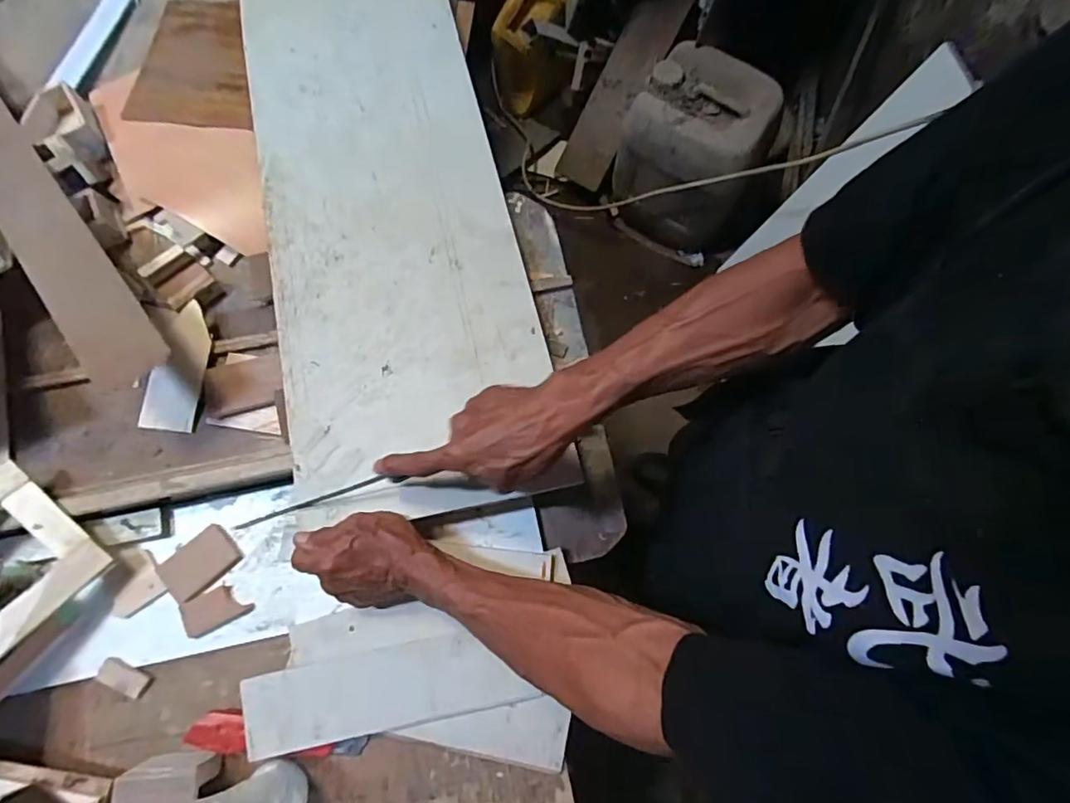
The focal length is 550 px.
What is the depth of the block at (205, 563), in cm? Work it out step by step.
Edge pixels: (167, 589), (232, 538)
Physical span ≈ 7.9 cm
Apparent span = √((232 - 167)² + (589 - 538)²) = 83 px
Depth = focal length · physical span / apparent span = 550 · 7.9 / 83 = 52.3 cm
